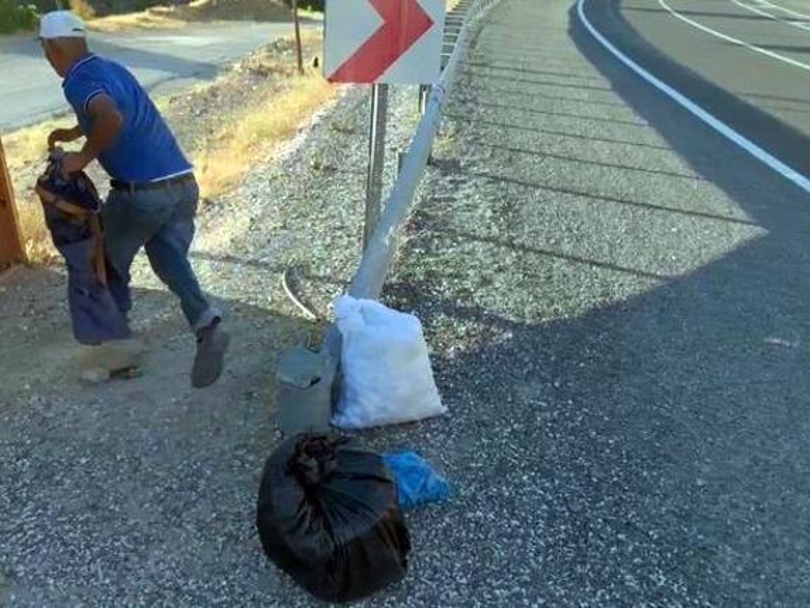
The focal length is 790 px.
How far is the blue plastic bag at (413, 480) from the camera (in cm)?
301.2
